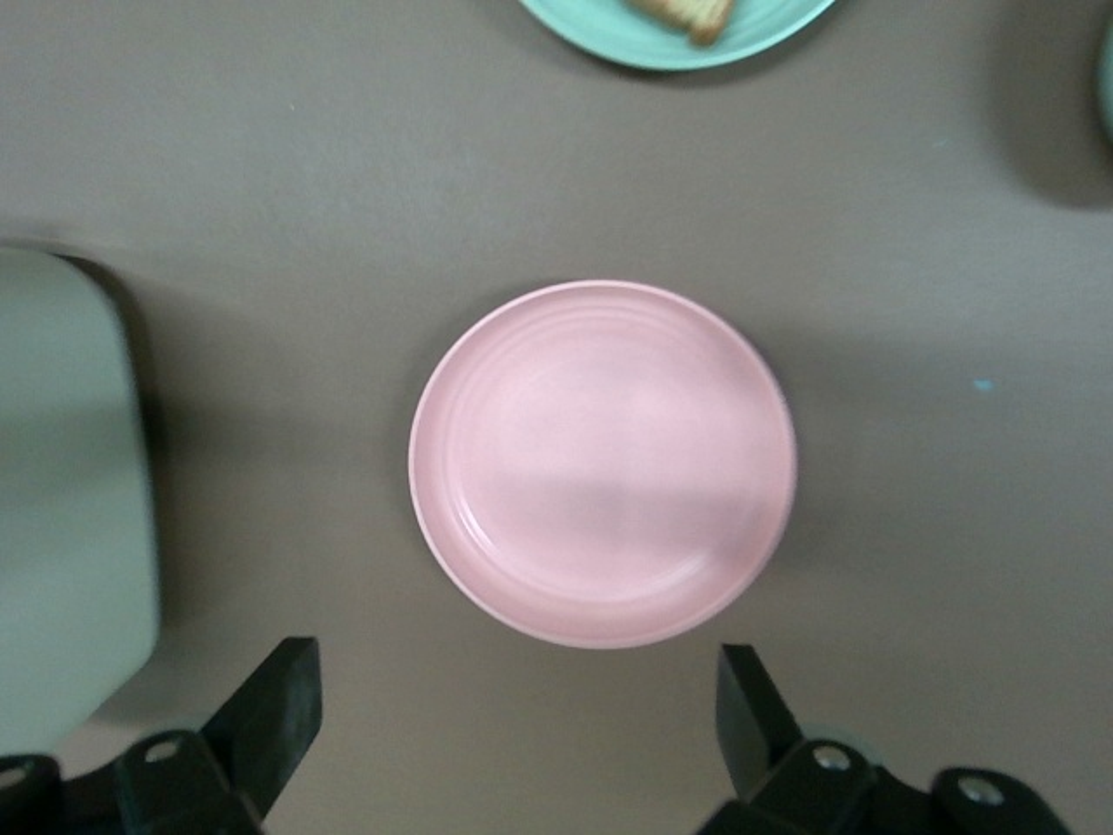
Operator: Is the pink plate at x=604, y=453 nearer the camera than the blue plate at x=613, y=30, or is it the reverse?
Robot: The closer one is the blue plate.
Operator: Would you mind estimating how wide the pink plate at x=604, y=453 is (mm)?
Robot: I'd put it at 203 mm.
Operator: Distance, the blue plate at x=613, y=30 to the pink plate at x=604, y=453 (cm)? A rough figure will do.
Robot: 21 cm
